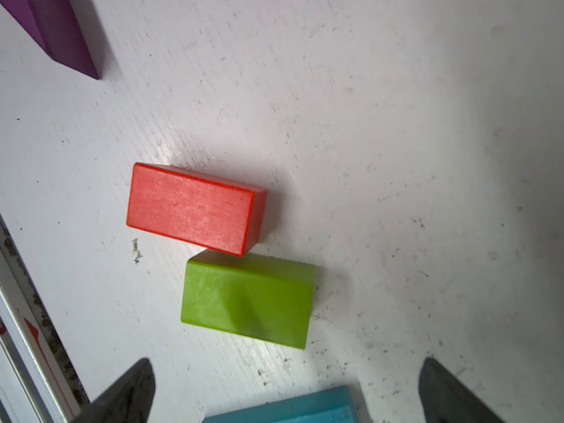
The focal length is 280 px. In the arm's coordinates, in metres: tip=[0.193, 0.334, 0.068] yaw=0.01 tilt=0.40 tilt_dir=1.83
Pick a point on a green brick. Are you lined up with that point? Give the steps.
Green brick: pixel (245, 295)
Where the gripper would land: (297, 324)
Error right in the picture ~ -0.024 m
Error up in the picture ~ 0.011 m
Picture right, in the arm's axes = (cos(yaw), sin(yaw)) = (cos(0.01), sin(0.01)) = (1.000, 0.010)
Picture up, in the arm's axes = (-sin(yaw), cos(yaw)) = (-0.010, 1.000)
Move = error right * picture right + error up * picture up = -0.024 * (1.000, 0.010) + 0.011 * (-0.010, 1.000) = (-0.024, 0.011) m
Goal = tip + move = (0.193, 0.334) + (-0.024, 0.011) = (0.169, 0.345) m
Distance to move = sqrt((-0.024)**2 + 0.011**2) = 0.026 m
Lined up (within 0.02 m)? 0.026 >= 0.02, so no
